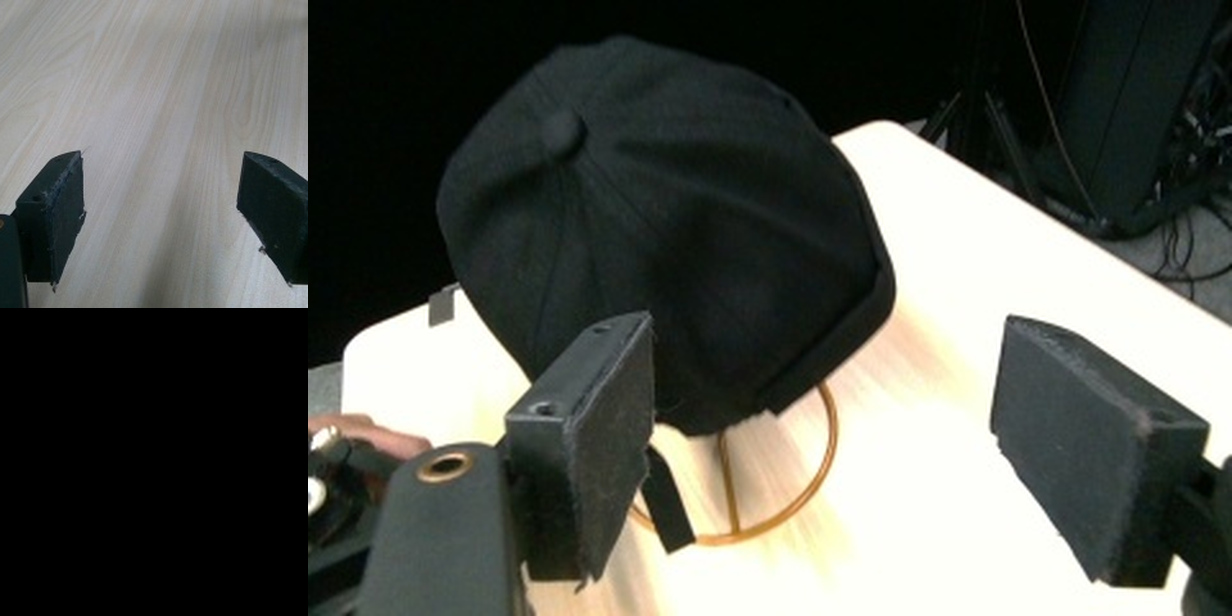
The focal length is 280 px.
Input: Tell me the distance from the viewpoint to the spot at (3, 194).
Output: The depth is 0.185 m.
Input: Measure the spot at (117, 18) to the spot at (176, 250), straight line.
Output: About 0.258 m, straight-line.
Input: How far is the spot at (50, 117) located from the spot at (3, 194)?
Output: Straight line: 0.072 m.
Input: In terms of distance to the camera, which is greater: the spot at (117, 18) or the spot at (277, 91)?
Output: Looks like the spot at (117, 18).
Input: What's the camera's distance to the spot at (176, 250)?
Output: About 0.163 m from the camera.
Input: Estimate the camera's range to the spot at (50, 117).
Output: 0.224 m or so.
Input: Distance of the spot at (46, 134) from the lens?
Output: Around 0.214 m.
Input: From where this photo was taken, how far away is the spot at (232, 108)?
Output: 0.226 m from the camera.
